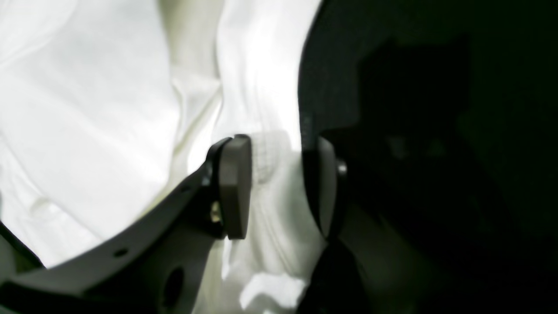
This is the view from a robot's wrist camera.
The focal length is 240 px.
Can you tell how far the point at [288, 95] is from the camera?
11.7 centimetres.

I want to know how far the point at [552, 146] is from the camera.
Maybe 9.2 centimetres.

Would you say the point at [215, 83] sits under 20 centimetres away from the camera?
yes

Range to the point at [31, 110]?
The point at [31, 110] sits about 14.8 centimetres away.

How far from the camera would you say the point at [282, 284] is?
It's 12.4 centimetres away.

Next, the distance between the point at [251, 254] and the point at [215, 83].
roughly 9.1 centimetres

